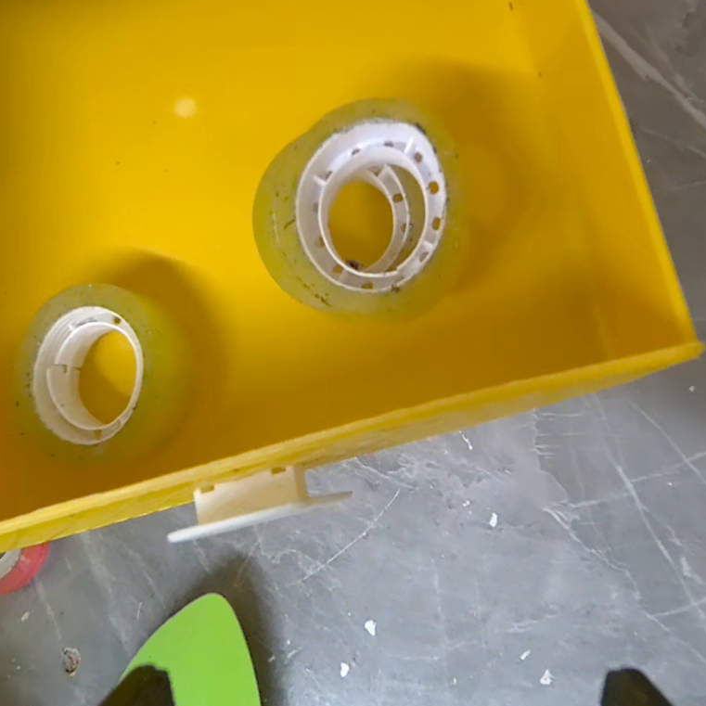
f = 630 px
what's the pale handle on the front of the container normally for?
pulling it open
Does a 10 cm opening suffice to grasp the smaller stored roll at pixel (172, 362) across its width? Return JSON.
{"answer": true}
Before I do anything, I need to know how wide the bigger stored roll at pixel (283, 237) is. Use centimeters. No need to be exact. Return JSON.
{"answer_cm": 6}
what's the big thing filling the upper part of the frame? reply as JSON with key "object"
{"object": "yellow drawer"}
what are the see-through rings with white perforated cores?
They're rolls of clear sticky tape.
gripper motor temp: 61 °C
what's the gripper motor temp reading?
61 °C
